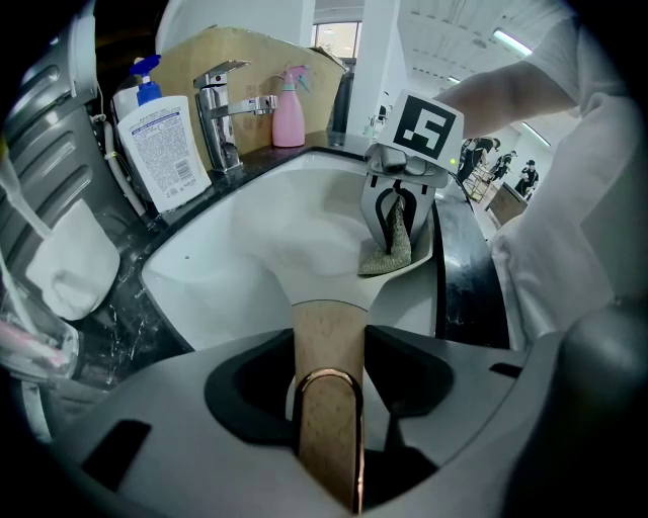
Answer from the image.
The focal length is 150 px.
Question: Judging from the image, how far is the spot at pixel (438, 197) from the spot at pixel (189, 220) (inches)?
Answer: It comes to 16 inches.

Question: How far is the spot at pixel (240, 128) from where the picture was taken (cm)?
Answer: 25 centimetres.

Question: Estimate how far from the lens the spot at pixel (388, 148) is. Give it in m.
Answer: 0.14 metres from the camera.

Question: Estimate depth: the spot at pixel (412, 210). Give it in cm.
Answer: Depth: 19 centimetres.

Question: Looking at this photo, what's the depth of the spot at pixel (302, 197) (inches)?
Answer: The spot at pixel (302, 197) sits about 12 inches away.

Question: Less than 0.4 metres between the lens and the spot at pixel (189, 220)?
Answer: Yes

